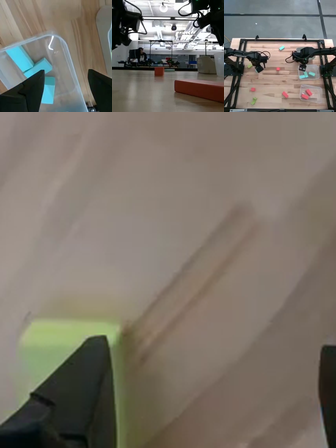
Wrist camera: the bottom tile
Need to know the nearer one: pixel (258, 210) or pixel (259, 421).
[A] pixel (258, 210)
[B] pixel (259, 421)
A
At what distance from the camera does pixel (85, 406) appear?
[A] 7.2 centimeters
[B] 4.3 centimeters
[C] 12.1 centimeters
A
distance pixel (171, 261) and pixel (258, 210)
2.8 centimeters
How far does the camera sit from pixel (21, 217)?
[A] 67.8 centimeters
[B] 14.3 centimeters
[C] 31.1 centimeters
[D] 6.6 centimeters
B
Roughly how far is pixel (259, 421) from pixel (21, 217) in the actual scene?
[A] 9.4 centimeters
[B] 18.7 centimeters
A
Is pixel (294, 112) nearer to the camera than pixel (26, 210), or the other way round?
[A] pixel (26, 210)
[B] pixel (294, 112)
B
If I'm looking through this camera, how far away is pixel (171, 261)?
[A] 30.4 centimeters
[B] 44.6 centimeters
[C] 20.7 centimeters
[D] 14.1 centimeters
D
